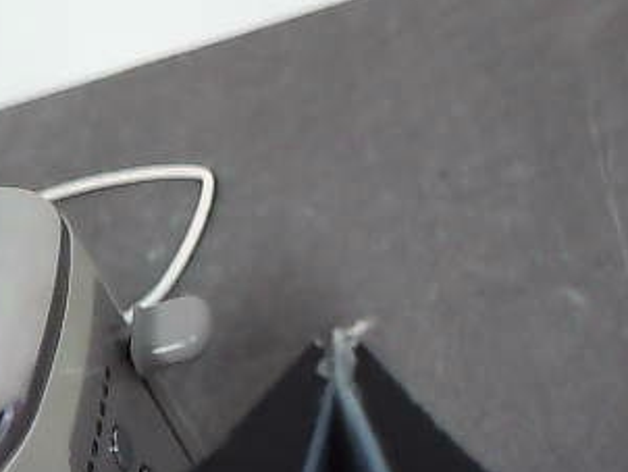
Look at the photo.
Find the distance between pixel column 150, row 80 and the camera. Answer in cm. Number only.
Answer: 77.8
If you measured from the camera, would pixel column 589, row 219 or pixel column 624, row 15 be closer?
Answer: pixel column 589, row 219
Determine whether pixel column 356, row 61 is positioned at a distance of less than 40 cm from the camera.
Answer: No.
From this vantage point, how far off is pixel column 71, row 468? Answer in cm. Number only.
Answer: 26.9
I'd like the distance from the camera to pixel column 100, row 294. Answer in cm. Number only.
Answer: 32.5
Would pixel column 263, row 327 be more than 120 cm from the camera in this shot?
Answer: No.
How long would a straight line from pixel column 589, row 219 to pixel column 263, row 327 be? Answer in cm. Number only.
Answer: 18.5
